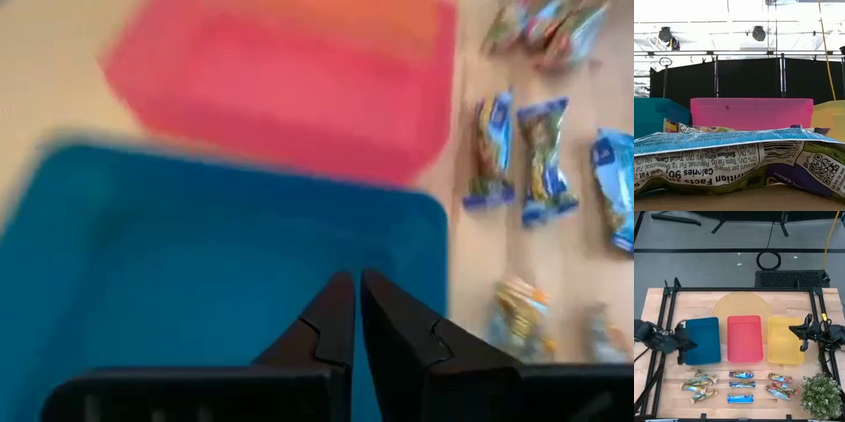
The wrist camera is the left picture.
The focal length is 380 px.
How far must the end effector move forward until its tips are level with the blue-white bars located at <545, 158>?
9.2 in.

The blue-white bars located at <545, 158>, left or right of the fingertips, and how much?
7.4 in right.

